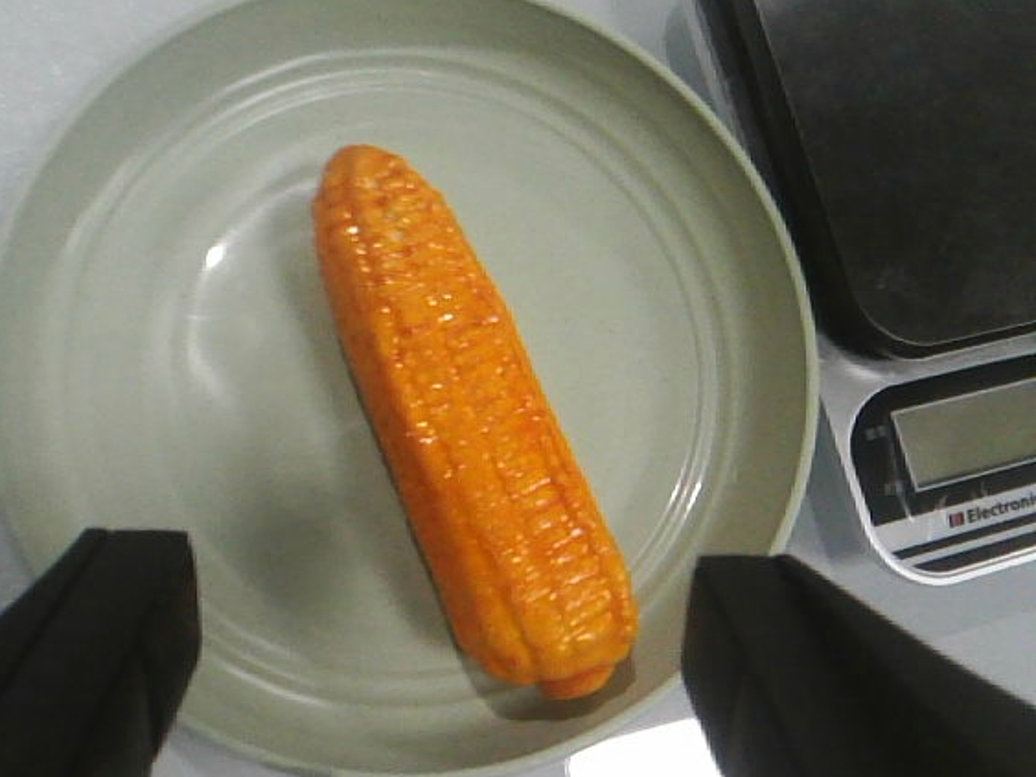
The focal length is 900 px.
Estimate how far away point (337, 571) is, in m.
0.217
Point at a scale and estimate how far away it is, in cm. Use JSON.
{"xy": [882, 115], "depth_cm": 24.1}
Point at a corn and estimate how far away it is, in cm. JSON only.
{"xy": [527, 568], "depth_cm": 18.7}
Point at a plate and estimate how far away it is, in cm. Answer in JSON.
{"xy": [166, 387], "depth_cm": 22.1}
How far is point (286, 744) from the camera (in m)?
0.189
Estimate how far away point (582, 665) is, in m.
0.189
